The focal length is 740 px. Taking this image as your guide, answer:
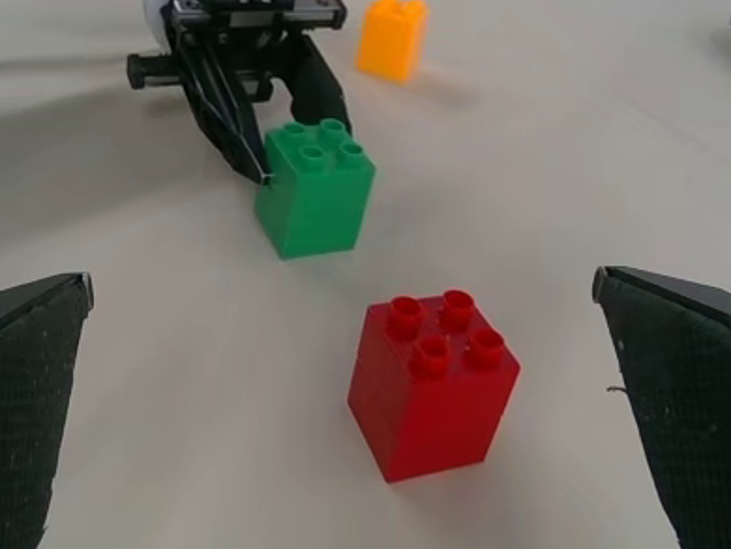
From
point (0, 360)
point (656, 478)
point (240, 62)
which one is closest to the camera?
point (0, 360)

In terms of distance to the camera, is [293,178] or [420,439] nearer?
[420,439]

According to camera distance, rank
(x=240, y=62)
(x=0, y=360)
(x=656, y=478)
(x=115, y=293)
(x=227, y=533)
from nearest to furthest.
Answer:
(x=0, y=360), (x=656, y=478), (x=227, y=533), (x=115, y=293), (x=240, y=62)

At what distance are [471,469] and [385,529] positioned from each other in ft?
0.113

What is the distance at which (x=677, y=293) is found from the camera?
8.8 centimetres

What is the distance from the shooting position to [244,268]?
0.897ft

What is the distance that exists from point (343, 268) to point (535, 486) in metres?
0.108

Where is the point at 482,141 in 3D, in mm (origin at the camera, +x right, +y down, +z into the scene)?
(61, -70, 391)

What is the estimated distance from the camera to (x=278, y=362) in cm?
23.8

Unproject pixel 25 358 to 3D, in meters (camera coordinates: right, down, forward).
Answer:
(-0.037, 0.009, 0.078)

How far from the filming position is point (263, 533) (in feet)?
0.620

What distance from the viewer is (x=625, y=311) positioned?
0.100 metres

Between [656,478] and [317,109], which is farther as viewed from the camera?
[317,109]

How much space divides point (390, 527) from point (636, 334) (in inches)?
4.68

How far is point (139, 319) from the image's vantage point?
0.797 feet

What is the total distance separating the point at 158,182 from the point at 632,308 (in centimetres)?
24.8

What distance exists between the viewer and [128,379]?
0.221m

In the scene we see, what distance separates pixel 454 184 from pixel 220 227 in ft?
0.385

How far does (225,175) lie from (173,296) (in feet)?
0.280

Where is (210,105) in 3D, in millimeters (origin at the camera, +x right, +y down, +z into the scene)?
(-63, -69, 295)

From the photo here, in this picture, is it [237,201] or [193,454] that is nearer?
[193,454]

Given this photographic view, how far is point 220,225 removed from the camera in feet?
0.961

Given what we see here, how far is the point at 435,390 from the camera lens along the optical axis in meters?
0.186
